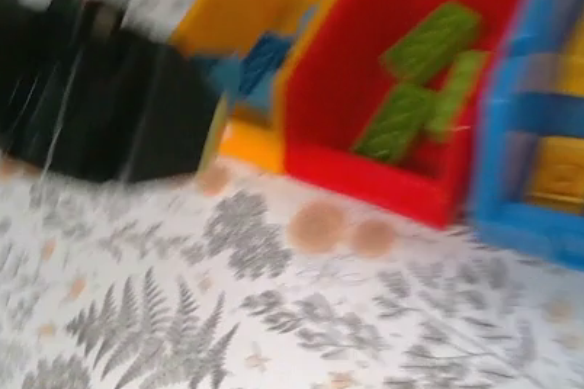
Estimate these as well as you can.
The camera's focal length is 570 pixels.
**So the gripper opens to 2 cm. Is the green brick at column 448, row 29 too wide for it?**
yes

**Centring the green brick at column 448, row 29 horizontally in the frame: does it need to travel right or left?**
left

